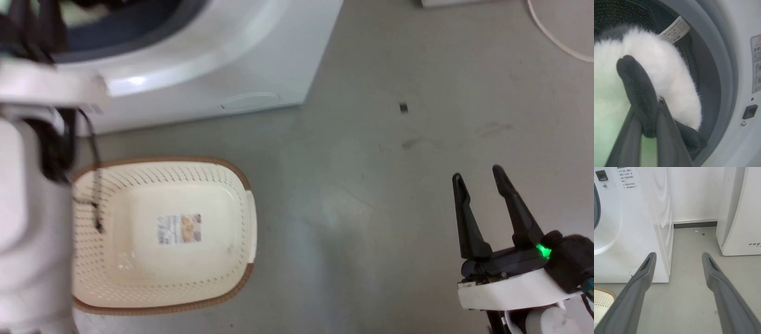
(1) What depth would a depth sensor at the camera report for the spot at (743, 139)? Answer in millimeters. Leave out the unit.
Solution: 219
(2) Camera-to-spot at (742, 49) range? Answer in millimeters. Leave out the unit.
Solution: 139
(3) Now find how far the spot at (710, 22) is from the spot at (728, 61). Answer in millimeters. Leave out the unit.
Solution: 47
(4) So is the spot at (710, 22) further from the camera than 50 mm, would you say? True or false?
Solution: true
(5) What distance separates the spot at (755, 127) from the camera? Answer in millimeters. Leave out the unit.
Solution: 215
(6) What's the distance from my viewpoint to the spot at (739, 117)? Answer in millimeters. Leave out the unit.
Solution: 189
